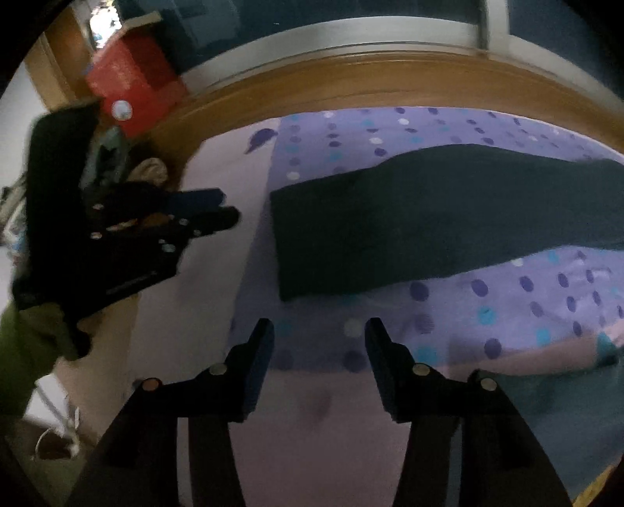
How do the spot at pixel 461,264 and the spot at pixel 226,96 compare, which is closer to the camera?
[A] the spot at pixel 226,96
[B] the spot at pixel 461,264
B

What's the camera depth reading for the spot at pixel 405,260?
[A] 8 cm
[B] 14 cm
B

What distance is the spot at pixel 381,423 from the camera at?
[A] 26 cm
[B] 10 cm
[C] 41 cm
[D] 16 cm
B

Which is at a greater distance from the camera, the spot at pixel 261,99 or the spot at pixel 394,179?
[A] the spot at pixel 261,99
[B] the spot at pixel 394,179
A

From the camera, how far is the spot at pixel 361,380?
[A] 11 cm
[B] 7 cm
A

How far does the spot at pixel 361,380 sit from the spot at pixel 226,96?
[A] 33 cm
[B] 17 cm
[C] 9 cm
A

